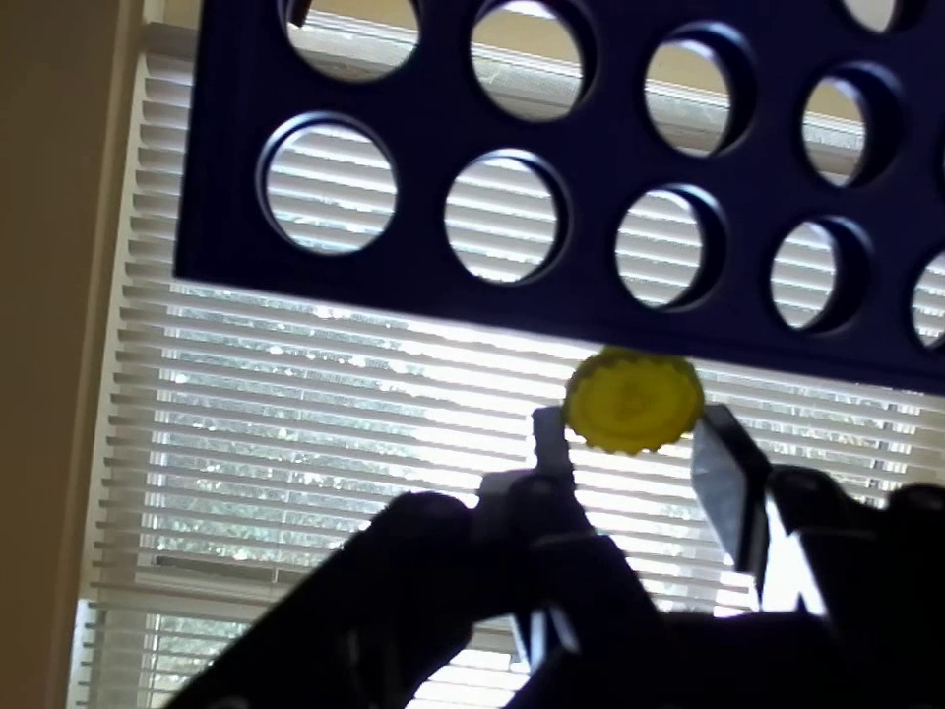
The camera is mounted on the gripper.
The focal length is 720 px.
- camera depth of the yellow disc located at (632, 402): 16.2 centimetres
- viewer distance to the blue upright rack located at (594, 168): 14.7 centimetres
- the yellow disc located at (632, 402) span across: 3.1 centimetres
